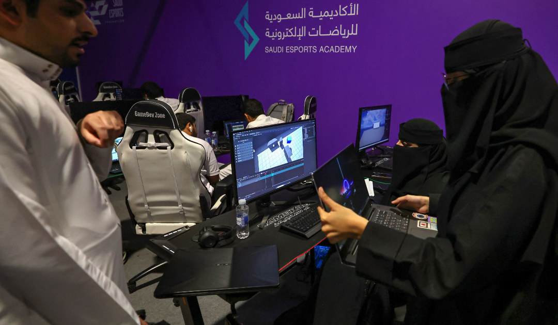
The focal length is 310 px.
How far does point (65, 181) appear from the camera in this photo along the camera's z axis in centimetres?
67

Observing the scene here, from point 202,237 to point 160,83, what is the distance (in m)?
5.64

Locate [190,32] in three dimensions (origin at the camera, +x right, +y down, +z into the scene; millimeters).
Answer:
(-1595, -2349, 5520)

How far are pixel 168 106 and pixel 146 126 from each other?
19 cm

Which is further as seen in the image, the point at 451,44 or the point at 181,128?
the point at 181,128

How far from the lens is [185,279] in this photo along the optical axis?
1156mm

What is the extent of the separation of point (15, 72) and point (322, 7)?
4070 mm

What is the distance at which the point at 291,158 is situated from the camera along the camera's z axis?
1866 mm

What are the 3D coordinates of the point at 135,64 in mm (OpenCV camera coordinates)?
(-3111, -2136, 6652)

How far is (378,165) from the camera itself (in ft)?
9.04

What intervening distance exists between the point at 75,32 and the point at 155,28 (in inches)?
242

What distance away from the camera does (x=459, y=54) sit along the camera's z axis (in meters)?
1.00

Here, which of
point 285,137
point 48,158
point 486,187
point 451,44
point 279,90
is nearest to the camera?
point 48,158

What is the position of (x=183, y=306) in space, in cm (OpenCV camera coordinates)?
(-37, 56, 119)

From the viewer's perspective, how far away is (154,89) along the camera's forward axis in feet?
16.9

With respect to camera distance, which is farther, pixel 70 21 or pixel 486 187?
pixel 486 187

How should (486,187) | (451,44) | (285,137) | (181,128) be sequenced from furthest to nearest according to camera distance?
(181,128) → (285,137) → (451,44) → (486,187)

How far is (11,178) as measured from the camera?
565 millimetres

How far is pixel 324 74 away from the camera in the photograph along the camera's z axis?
14.1 feet

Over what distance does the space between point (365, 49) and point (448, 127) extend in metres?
3.15

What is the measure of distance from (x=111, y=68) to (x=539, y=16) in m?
7.66

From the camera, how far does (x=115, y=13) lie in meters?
6.68

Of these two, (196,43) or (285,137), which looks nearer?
(285,137)
